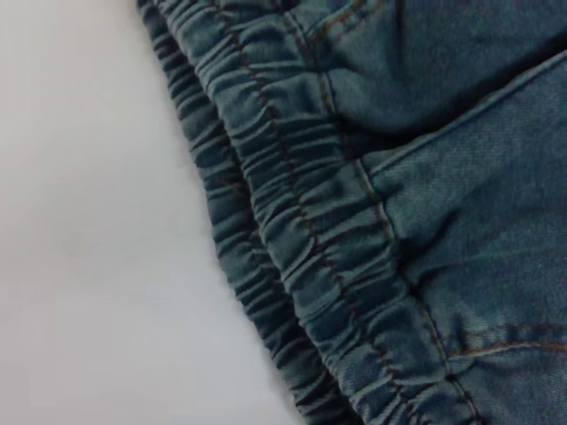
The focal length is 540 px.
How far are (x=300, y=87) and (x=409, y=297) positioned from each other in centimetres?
9.1

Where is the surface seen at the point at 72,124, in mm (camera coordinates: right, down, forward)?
(-85, -38, 224)

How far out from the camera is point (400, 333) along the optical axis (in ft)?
0.671

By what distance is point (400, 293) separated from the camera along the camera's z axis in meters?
0.205

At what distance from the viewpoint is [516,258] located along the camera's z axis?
8.06 inches

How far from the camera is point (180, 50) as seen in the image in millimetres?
221

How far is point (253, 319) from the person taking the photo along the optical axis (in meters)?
0.211

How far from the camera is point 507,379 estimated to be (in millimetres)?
207

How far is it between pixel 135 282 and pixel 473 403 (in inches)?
5.49

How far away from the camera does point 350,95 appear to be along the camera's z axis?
0.688 feet

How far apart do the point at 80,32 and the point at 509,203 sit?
0.603 feet

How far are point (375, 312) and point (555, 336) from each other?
6.8 centimetres

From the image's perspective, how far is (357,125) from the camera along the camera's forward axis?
20.9 cm

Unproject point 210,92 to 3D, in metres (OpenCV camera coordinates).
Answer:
(-0.025, -0.046, 0.204)

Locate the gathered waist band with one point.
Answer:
[292,249]
